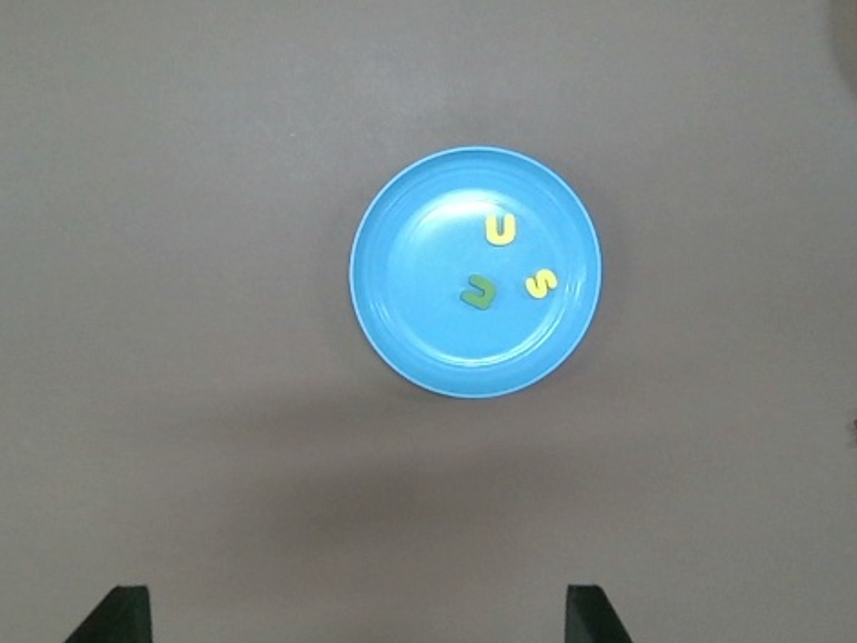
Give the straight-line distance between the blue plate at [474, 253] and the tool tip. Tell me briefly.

428 millimeters, roughly.

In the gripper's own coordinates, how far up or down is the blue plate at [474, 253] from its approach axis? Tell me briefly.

The gripper should go 92 millimeters up.

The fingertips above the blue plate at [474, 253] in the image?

No.

